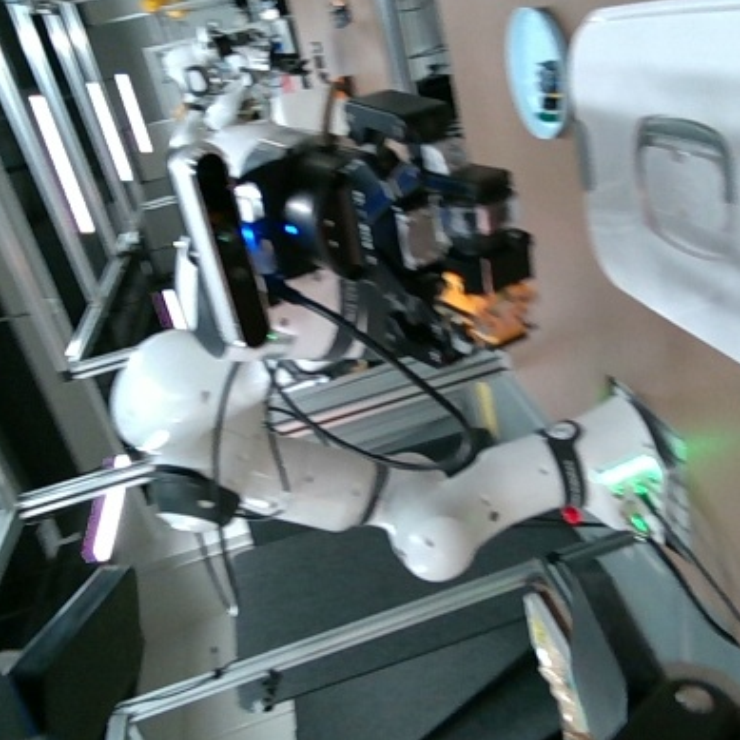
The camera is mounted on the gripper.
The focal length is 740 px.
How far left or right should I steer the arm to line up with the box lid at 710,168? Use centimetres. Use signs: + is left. -21
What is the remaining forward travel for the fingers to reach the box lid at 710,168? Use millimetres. 321
